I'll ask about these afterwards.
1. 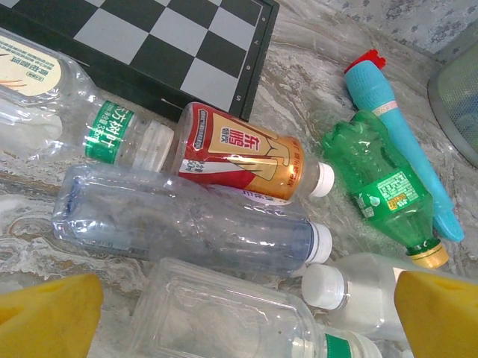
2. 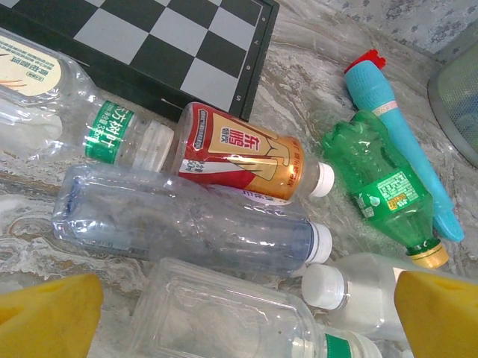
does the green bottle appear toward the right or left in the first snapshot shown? Right
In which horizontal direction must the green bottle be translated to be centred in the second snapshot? Left
